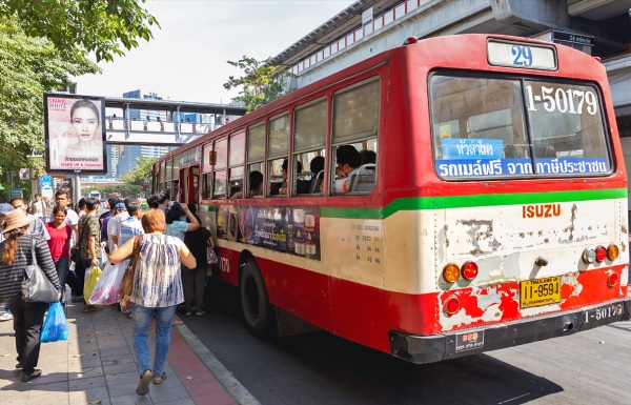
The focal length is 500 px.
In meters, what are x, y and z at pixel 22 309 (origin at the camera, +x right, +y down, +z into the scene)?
(-2.88, 1.06, 4.96)

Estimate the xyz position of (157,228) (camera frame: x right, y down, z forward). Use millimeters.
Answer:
(-1448, 241, 4617)

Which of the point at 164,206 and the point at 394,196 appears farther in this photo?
the point at 164,206

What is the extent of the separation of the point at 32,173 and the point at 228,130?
77.8 feet

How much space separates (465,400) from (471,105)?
2574 mm

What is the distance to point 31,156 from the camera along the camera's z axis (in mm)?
19250

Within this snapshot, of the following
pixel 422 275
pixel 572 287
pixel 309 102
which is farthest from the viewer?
pixel 309 102

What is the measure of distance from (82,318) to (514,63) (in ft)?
22.3

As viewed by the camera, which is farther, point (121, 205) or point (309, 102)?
point (121, 205)

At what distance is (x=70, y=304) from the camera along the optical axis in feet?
28.3

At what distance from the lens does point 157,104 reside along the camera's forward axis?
5184cm

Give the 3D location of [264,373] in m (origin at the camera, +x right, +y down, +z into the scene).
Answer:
(-0.54, 1.81, 5.34)

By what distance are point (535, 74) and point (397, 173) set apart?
1.68 m

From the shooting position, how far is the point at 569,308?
14.4 ft

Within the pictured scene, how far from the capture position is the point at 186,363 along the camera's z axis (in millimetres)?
5383

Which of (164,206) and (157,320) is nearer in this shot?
(157,320)

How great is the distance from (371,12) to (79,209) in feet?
92.6

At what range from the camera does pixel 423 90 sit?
3.94m

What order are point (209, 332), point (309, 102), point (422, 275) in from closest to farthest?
point (422, 275)
point (309, 102)
point (209, 332)

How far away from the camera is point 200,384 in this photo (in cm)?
477

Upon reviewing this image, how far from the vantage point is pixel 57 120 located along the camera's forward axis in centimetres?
1316

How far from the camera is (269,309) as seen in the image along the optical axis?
629 centimetres

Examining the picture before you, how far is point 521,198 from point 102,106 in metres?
12.5
